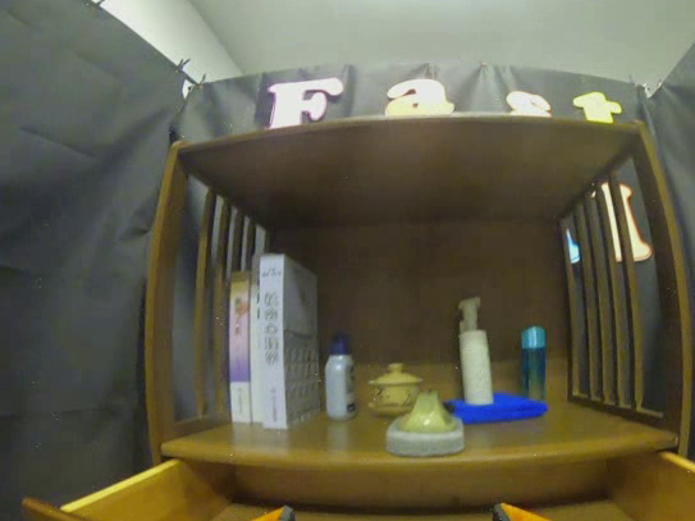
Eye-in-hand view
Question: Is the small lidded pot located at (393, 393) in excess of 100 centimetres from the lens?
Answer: Nope

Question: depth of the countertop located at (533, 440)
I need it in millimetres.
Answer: 350 millimetres

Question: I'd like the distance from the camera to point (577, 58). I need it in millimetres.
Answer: 1972 millimetres

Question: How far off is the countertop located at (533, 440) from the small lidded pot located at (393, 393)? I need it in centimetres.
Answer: 22.9 centimetres

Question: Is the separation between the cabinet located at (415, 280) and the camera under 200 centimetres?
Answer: Yep

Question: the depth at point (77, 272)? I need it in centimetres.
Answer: 90.1 centimetres

